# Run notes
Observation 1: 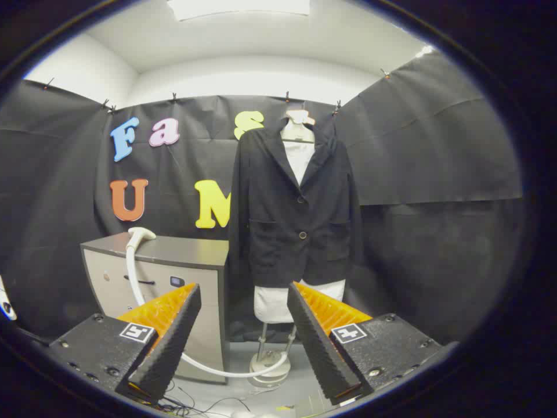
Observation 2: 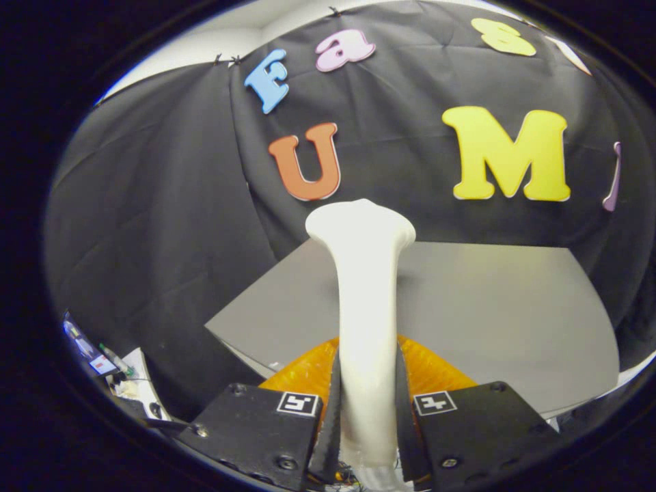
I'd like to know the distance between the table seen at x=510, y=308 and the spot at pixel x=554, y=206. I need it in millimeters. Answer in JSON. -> {"value_mm": 484}
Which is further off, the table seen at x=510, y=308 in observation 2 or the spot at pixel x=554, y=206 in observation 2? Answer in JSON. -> {"value": "spot at pixel x=554, y=206 in observation 2"}
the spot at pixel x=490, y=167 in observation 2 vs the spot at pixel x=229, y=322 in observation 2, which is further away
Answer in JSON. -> {"value": "spot at pixel x=490, y=167 in observation 2"}
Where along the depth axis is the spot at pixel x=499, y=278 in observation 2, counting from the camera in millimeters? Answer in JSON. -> {"value_mm": 239}
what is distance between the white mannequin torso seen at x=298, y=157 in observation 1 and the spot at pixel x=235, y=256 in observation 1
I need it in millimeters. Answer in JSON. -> {"value_mm": 454}
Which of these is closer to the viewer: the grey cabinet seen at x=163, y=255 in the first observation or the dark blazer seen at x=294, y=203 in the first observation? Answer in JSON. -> {"value": "grey cabinet"}
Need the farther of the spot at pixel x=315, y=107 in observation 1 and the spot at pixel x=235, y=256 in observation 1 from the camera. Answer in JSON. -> {"value": "spot at pixel x=315, y=107 in observation 1"}
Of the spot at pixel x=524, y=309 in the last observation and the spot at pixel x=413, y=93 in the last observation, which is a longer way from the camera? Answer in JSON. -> {"value": "spot at pixel x=413, y=93 in the last observation"}
